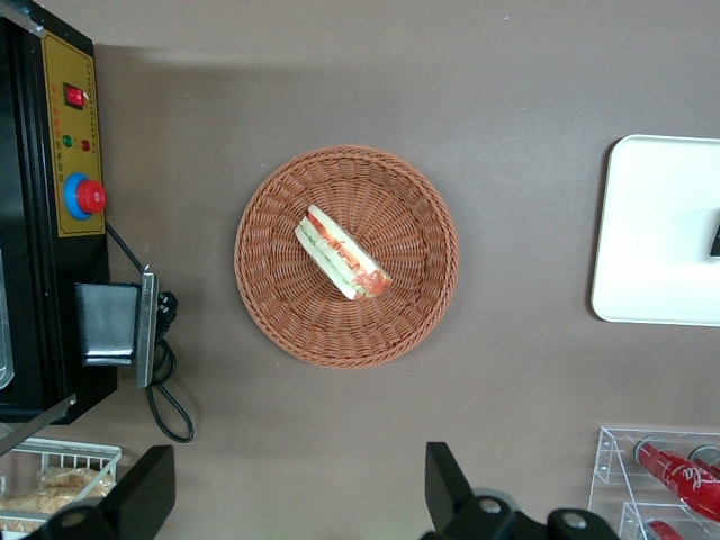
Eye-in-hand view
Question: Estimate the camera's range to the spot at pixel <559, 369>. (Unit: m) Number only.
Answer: 0.656

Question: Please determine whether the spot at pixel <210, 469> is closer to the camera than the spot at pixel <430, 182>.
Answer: No

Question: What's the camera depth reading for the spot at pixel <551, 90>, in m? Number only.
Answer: 0.599

